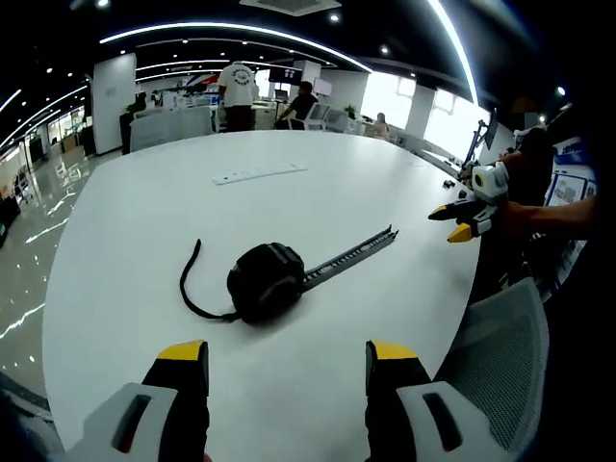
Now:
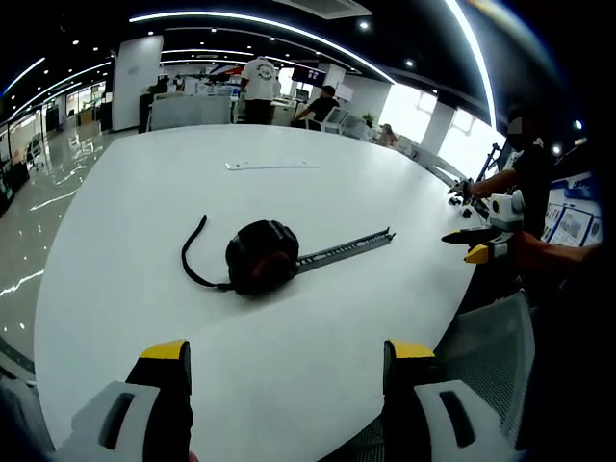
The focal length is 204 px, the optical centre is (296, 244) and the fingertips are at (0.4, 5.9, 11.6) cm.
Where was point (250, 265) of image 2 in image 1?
[255, 293]
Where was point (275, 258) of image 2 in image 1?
[281, 285]
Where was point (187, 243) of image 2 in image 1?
[184, 273]
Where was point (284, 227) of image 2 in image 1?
[286, 248]
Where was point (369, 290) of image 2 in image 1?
[380, 296]
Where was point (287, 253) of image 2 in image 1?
[293, 276]
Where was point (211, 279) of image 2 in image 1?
[215, 311]
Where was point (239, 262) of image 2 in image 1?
[242, 291]
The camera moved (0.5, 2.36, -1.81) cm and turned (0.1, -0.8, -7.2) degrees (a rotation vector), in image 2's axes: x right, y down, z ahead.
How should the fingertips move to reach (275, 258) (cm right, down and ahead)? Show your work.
Same point in image 1: (281, 285)
Lens distortion: small
With the camera's turn undone = (281, 285) rotated by (-0.1, 0.8, 7.2) degrees = (279, 283)
Shift in y = 283 - 258 = 25 px
Pixels from centre = 283 - 244 = 39 px
Depth = (focal length * move down - pixels from centre * move ahead) / shift = (204 * 2.36 - 39 * (-1.81)) / 25 = (481.44 - (-70.59)) / 25 = 552.03 / 25 = 22.1 cm
Right of the camera = (x - centre x) * depth / focal length = (275 - 296) * 22.1 / 204 = -2.3 cm
Down from the camera = (y - centre y) * depth / focal length = (258 - 244) * 22.1 / 204 = 1.5 cm
Offset = (right, down, depth) - fingertips = (-2.3, 1.5, 22.1) - (0.4, 5.9, 11.6) = (-2.7, -4.4, 10.5) cm
Is that point where the fingertips would close? no
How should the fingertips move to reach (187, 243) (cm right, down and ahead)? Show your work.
Same point in image 1: (184, 273)
Lens distortion: too large to triangulate
Depth by eye ≈ 27.5 cm
Right of the camera ≈ -16.3 cm
Down from the camera ≈ -0.2 cm
Offset = (right, down, depth) - fingertips = (-16.3, -0.2, 27.5) - (0.4, 5.9, 11.6) = (-16.7, -6.1, 15.9) cm
Is that point where the fingertips would close? no
